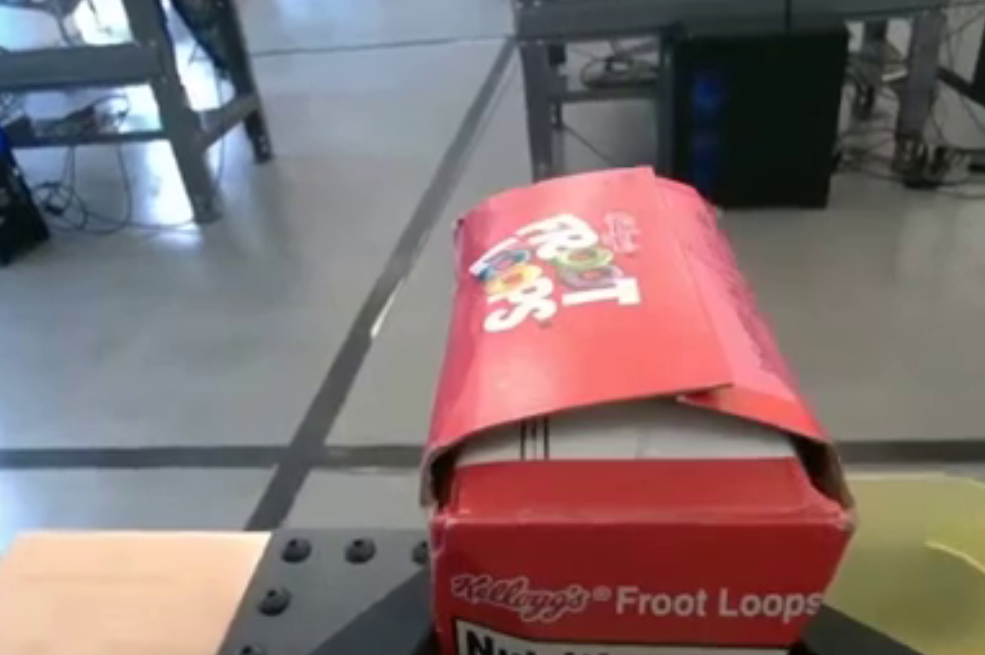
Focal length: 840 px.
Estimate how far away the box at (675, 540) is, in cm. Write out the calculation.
Actual size ≈ 3.6 cm
Opposite edges: (431, 540), (847, 540)
Size in pixels = 847 − 431 = 416 px
Distance from the camera = focal length × actual size ÷ size in pixels = 840 × 3.6 ÷ 416 = 7.3 cm
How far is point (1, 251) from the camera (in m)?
2.65
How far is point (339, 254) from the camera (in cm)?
246.7
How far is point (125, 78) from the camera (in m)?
2.55
